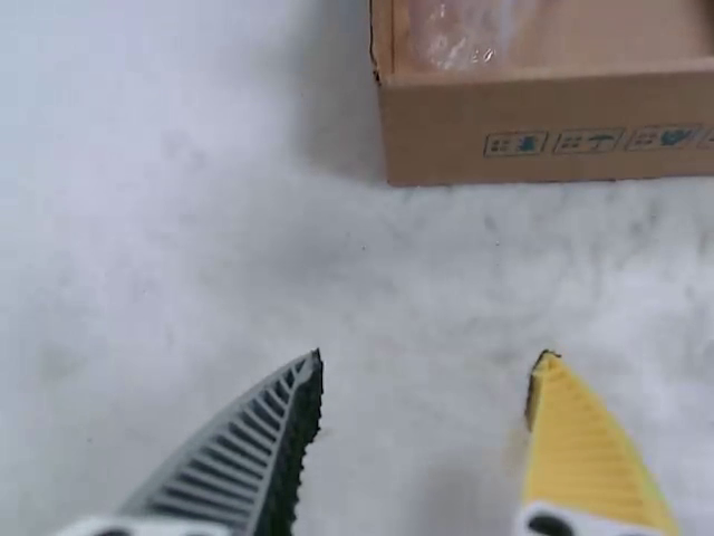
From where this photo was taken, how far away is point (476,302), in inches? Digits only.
6.6

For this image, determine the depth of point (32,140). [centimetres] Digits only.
22.6

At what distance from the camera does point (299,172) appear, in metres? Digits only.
0.198

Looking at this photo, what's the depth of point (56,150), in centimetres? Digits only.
22.2

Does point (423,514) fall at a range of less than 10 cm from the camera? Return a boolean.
False

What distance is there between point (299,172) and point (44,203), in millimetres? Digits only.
109

